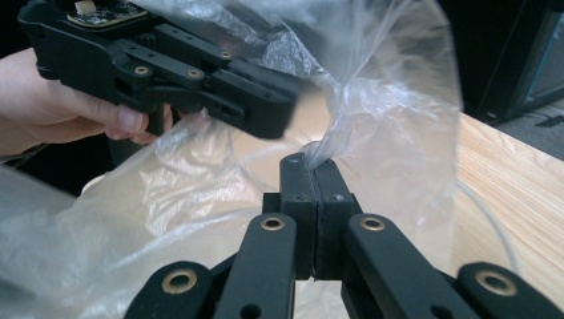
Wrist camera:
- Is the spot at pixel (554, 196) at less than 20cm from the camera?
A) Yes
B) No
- B
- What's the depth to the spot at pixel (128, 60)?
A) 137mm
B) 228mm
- A
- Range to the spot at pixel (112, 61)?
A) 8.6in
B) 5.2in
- B
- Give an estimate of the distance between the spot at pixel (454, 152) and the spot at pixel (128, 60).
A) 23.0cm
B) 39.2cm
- B
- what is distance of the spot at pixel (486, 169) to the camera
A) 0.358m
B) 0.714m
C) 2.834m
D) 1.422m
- A
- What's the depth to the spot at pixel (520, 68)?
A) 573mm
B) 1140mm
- B
